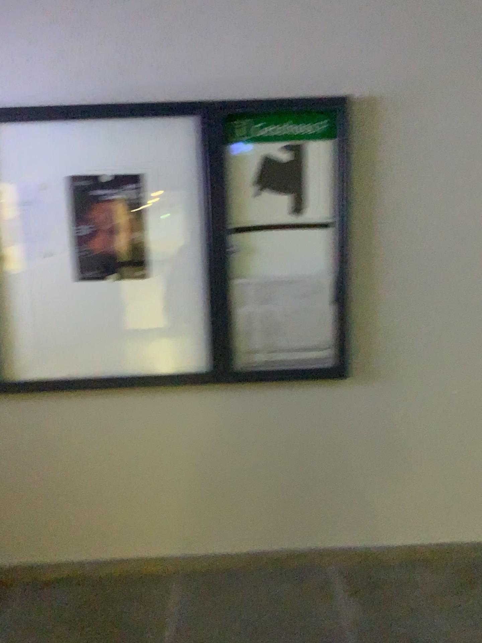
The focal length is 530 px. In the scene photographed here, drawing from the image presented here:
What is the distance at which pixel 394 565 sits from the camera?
7.68 ft

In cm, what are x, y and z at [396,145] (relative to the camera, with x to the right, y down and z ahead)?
(63, -68, 214)

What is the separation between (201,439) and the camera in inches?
91.7

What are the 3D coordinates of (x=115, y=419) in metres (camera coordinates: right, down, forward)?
(-0.54, 0.45, 2.31)

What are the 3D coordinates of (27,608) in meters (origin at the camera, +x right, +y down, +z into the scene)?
(-0.86, 1.19, 2.17)

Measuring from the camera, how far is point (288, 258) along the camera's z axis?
220cm

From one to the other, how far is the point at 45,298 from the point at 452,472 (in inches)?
75.7

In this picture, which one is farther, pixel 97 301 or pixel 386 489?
pixel 386 489

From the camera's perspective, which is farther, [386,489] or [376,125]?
[386,489]

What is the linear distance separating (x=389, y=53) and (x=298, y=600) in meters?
2.20

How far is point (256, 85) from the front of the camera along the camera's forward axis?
2094mm

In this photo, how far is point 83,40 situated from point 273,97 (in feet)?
2.52

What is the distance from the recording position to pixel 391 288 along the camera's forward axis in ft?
7.33

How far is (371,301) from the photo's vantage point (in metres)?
2.24

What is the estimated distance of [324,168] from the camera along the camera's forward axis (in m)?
2.15

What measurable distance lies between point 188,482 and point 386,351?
3.41 feet

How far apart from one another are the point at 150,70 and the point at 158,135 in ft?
0.80

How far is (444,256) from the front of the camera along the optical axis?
221 centimetres

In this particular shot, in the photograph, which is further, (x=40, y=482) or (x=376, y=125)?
(x=40, y=482)

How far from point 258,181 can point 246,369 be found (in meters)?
0.78

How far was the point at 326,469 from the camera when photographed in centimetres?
236
